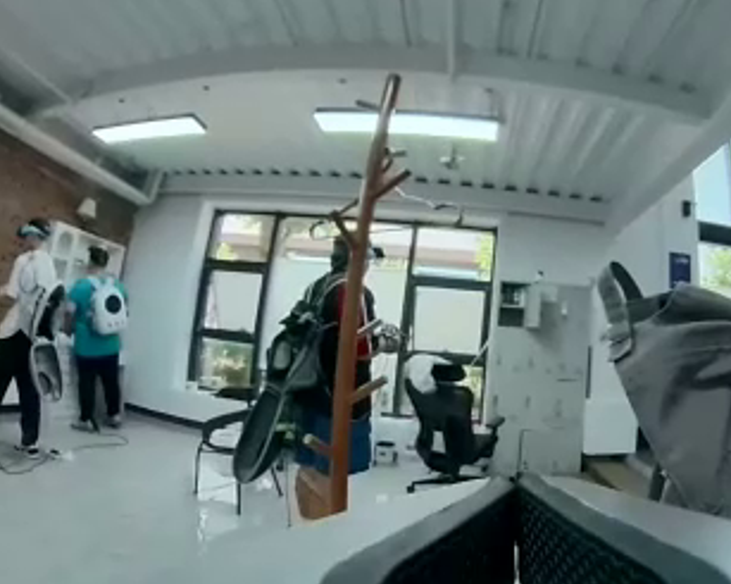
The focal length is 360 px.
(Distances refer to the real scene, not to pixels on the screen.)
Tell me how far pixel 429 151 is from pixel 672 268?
304.9 cm

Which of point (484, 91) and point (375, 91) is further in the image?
point (375, 91)

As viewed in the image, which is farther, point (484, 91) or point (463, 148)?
point (463, 148)

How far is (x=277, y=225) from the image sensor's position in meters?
4.497

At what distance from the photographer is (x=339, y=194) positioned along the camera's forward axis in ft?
13.289

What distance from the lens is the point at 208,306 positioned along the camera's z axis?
459.1cm

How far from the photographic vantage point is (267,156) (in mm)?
3897

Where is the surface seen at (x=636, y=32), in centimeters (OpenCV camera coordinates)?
(135.8, -150.5, 134.6)

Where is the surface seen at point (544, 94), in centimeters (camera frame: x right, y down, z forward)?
(100.7, -124.6, 185.1)

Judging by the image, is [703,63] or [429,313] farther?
[429,313]

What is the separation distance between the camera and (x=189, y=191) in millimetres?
4619

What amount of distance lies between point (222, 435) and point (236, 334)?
1.931 meters

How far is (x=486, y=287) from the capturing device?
3.720 metres

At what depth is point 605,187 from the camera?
3039mm

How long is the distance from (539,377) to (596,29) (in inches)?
107.68

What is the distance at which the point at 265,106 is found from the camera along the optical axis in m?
2.994

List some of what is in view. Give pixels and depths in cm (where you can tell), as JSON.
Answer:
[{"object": "rack", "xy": [355, 330], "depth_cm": 71.7}, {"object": "cap", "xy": [710, 396]}]

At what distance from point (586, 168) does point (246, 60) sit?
9.595ft
